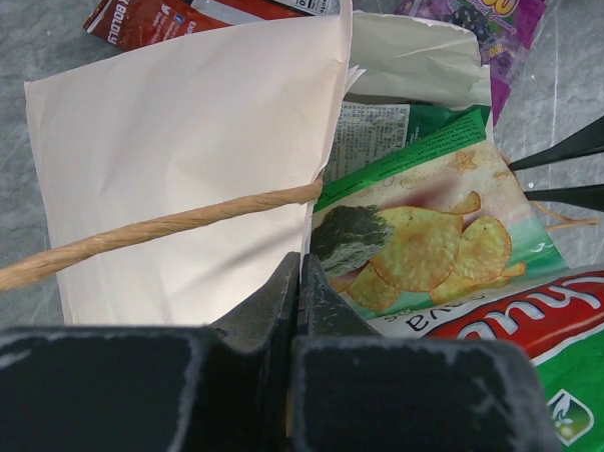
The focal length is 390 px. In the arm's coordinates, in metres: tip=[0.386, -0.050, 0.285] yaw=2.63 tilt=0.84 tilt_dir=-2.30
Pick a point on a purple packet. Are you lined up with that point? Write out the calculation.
Purple packet: pixel (491, 4)
Where the gripper would land if lowered vertically: (267, 218)
Gap right in the picture: about 0.223 m
Gap up in the picture: about 0.217 m
Picture right, in the arm's axes = (cos(yaw), sin(yaw)) = (cos(2.63), sin(2.63)) = (-0.872, 0.490)
Picture up, in the arm's axes = (-sin(yaw), cos(yaw)) = (-0.490, -0.872)
Move = gap right * picture right + gap up * picture up = 0.223 * (-0.872, 0.490) + 0.217 * (-0.490, -0.872) = (-0.301, -0.080) m
Goal = tip + move = (0.386, -0.050) + (-0.301, -0.080) = (0.085, -0.130) m
Distance to move = sqrt((-0.301)^2 + (-0.080)^2) = 0.311 m
Lined up (within 0.02 m)? 0.311 >= 0.02, so no
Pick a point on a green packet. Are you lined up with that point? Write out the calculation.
Green packet: pixel (371, 131)
Where the gripper would land if lowered vertically: (267, 218)
Gap right in the picture: about 0.068 m
Gap up in the picture: about 0.073 m
Picture right, in the arm's axes = (cos(yaw), sin(yaw)) = (cos(2.63), sin(2.63)) = (-0.872, 0.490)
Picture up, in the arm's axes = (-sin(yaw), cos(yaw)) = (-0.490, -0.872)
Move = gap right * picture right + gap up * picture up = 0.068 * (-0.872, 0.490) + 0.073 * (-0.490, -0.872) = (-0.095, -0.030) m
Goal = tip + move = (0.386, -0.050) + (-0.095, -0.030) = (0.291, -0.080) m
Distance to move = sqrt((-0.095)^2 + (-0.030)^2) = 0.100 m
Lined up (within 0.02 m)? 0.100 >= 0.02, so no
